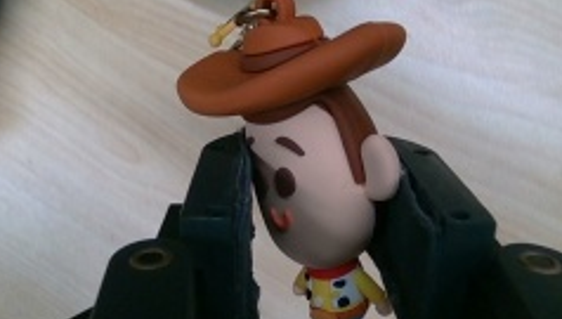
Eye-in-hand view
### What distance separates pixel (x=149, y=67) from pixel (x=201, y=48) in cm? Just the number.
2.8

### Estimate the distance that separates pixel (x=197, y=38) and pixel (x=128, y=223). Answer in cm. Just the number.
9.8

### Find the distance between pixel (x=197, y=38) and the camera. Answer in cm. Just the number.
25.6

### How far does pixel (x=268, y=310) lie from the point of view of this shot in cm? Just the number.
25.6

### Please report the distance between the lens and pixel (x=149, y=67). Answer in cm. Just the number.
25.5

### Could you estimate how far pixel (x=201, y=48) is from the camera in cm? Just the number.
25.6

